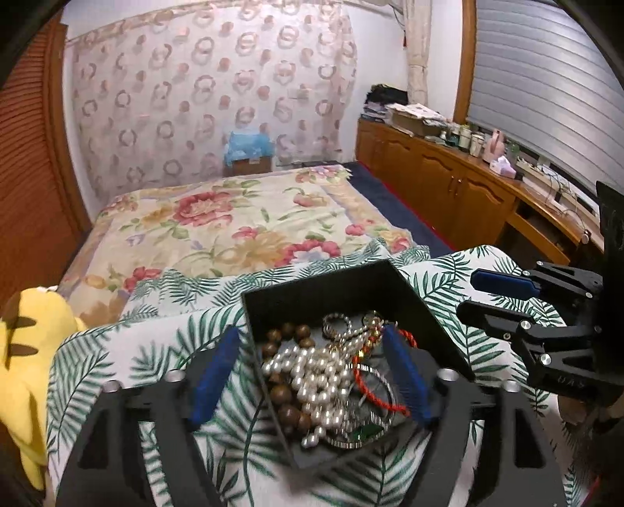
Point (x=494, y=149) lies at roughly 1022 mm from the camera.
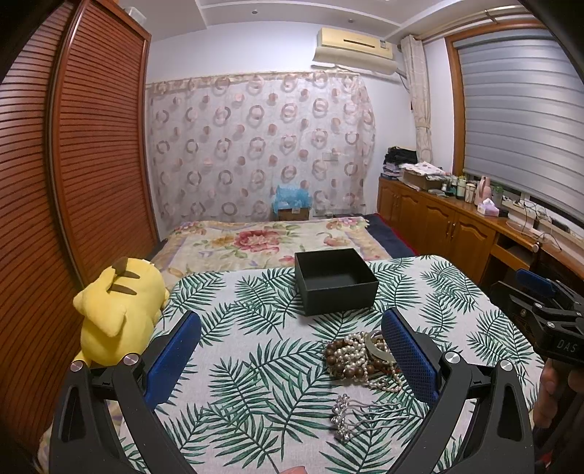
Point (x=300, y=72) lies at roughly 1713 mm from the camera.
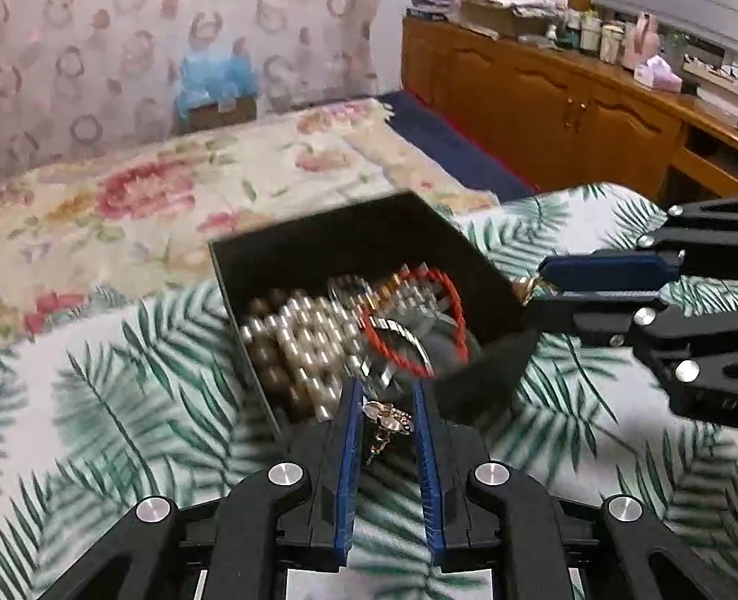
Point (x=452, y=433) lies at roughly 93 mm from the camera.
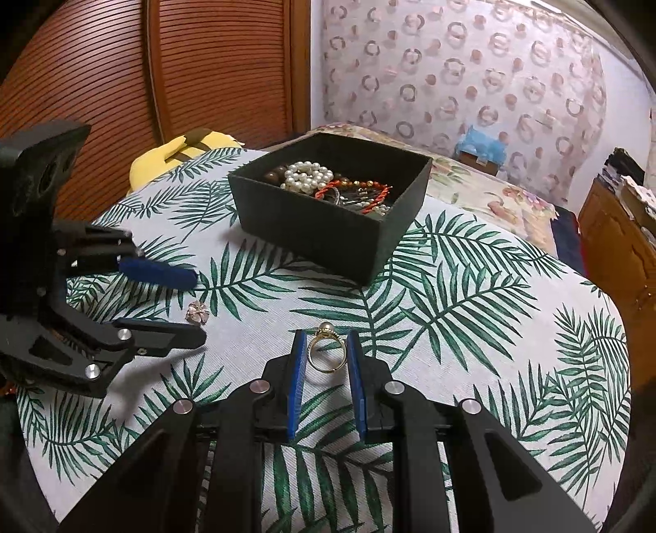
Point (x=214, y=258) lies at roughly 194 mm from the camera.
